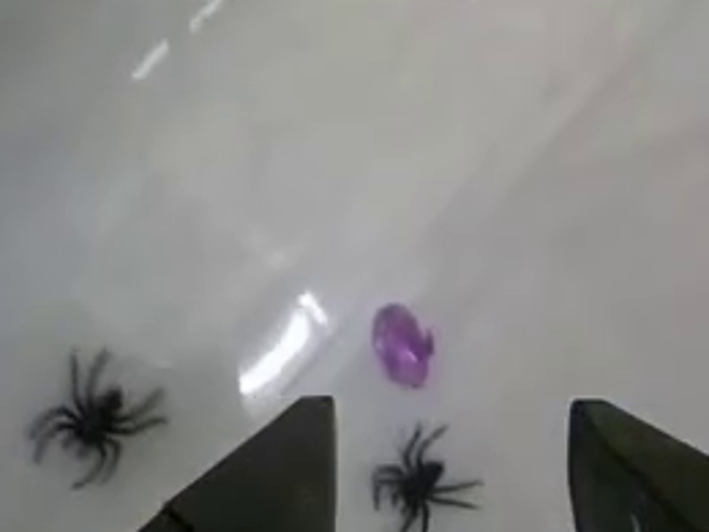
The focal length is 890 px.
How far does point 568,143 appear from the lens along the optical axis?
28.3 centimetres

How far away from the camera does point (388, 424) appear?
0.836ft

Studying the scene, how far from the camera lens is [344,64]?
0.853ft

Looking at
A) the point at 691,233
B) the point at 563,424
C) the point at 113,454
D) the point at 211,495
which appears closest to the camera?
the point at 211,495

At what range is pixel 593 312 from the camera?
0.922ft

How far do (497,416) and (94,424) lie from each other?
0.385 feet

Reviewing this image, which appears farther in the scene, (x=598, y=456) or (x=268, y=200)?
(x=268, y=200)

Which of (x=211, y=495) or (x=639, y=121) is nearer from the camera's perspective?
(x=211, y=495)

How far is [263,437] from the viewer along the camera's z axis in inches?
3.67

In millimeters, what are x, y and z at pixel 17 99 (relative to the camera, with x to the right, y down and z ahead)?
(-86, -43, 229)

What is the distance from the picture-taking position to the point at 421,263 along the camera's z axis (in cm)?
26.3

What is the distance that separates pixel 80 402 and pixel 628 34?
208 millimetres

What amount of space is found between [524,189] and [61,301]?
0.141m

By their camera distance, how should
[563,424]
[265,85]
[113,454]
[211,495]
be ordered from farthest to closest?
[563,424], [265,85], [113,454], [211,495]

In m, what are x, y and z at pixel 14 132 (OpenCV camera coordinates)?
(-0.087, -0.034, 0.229)

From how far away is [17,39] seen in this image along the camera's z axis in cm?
23.1

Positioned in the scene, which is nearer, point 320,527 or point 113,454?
point 320,527

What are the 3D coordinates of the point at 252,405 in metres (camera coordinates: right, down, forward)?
(-0.028, 0.038, 0.243)

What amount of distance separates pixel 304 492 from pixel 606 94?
239 millimetres

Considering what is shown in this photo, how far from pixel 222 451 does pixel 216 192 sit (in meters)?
0.071

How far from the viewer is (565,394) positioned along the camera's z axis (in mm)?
275

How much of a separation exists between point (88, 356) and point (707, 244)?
203mm

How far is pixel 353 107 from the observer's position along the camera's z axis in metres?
0.260
